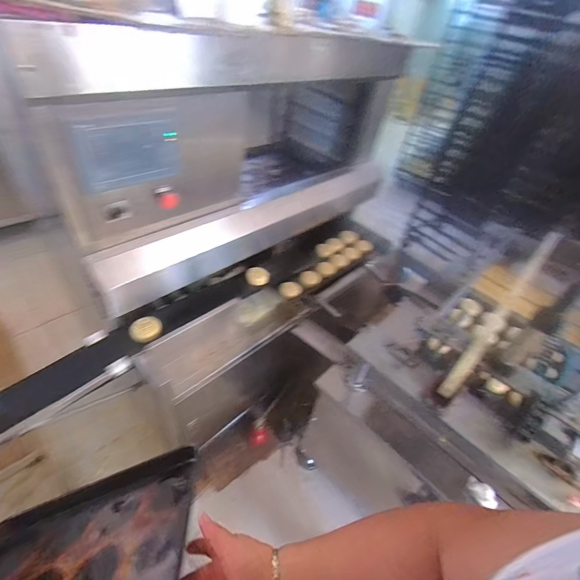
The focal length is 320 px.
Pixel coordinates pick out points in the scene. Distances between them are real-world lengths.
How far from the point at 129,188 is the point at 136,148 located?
4.04 inches

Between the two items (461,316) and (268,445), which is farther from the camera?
(268,445)

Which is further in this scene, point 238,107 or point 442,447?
point 238,107

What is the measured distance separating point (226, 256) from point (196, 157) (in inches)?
20.17

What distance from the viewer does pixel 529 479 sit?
61.5 cm

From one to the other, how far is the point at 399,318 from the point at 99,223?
124.0 cm

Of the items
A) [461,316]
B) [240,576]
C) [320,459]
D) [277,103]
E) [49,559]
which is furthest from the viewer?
[277,103]

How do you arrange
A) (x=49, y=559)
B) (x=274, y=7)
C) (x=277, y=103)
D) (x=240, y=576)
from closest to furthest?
(x=240, y=576) → (x=49, y=559) → (x=274, y=7) → (x=277, y=103)

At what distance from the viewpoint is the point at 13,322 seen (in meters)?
1.628

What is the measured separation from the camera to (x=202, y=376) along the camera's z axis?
987mm

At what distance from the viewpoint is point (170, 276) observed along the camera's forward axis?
1372mm

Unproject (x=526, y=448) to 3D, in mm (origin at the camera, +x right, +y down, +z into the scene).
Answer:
(475, 318, 646)

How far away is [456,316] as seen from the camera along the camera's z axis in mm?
1204

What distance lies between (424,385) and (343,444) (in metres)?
0.651

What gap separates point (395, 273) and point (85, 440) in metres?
1.571

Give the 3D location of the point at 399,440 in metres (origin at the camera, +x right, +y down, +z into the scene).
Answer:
(0.298, 0.411, 0.878)

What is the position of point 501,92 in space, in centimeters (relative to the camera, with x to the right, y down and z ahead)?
(141.7, -132.0, 215.4)

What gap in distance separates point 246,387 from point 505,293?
113.7cm

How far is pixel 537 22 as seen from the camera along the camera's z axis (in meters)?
1.642

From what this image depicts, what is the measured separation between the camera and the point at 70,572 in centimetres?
47.4

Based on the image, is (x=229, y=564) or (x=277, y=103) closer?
(x=229, y=564)

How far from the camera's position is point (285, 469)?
138.1 centimetres

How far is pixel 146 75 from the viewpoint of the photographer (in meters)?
0.688
